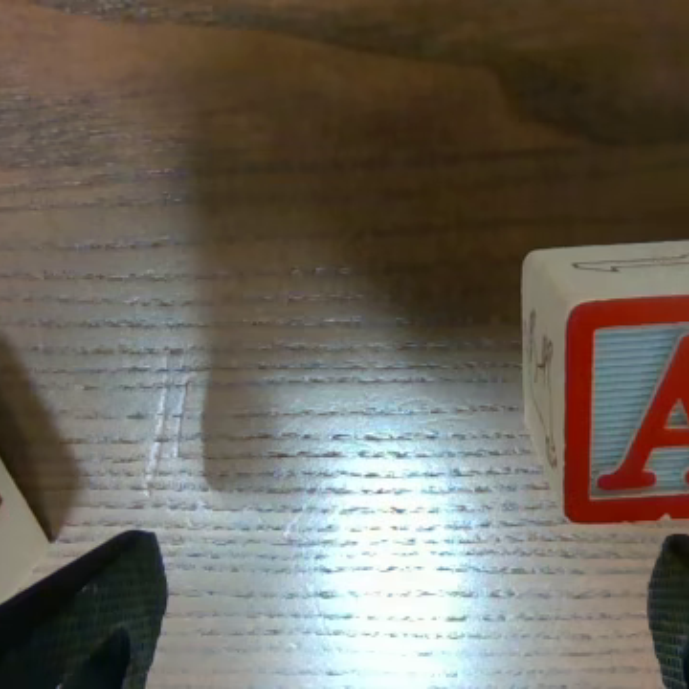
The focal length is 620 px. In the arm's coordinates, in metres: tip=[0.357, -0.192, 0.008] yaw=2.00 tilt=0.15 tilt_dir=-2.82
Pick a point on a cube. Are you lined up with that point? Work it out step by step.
Cube: pixel (674, 328)
Spot straight below the gripper: (394, 501)
Gap right in the image: about 0.031 m
Gap up in the image: about 0.042 m
Image right, in the arm's axes = (cos(yaw), sin(yaw)) = (cos(2.00), sin(2.00)) = (-0.416, 0.909)
Image up, in the arm's axes = (-sin(yaw), cos(yaw)) = (-0.909, -0.416)
Move = gap right * image right + gap up * image up = 0.031 * (-0.416, 0.909) + 0.042 * (-0.909, -0.416) = (-0.051, 0.011) m
New position = tip + move = (0.357, -0.192) + (-0.051, 0.011) = (0.306, -0.181) m
Distance to move = sqrt((-0.051)^2 + 0.011^2) = 0.052 m
Lined up (within 0.02 m)? 0.052 >= 0.02, so no
